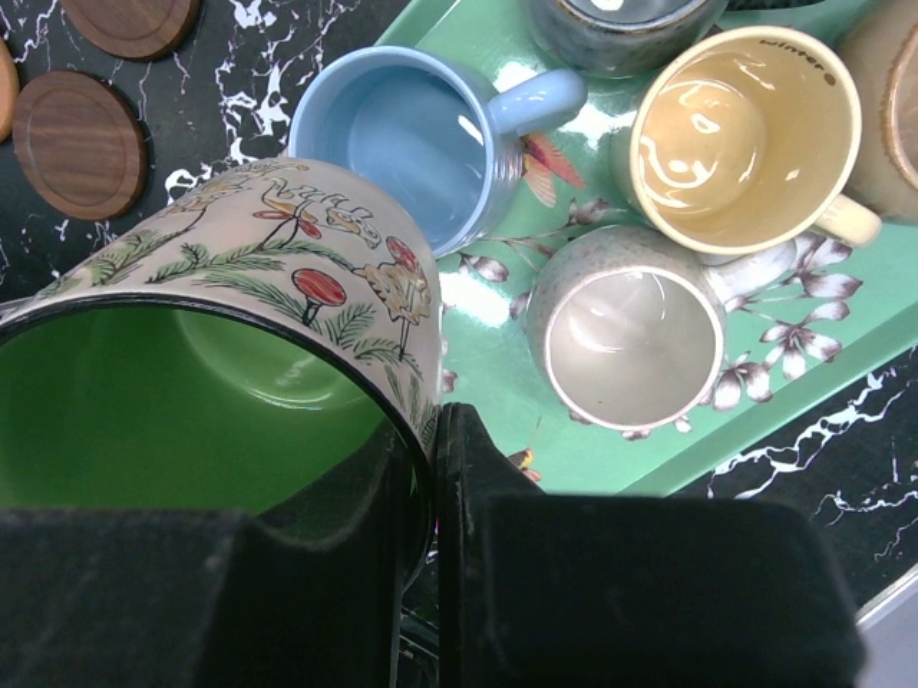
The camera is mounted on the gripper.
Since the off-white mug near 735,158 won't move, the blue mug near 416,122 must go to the right in the image to meet it.
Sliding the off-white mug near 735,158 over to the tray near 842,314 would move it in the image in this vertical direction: down.
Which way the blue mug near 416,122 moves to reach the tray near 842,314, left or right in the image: right.
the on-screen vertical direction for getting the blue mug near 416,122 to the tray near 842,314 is down
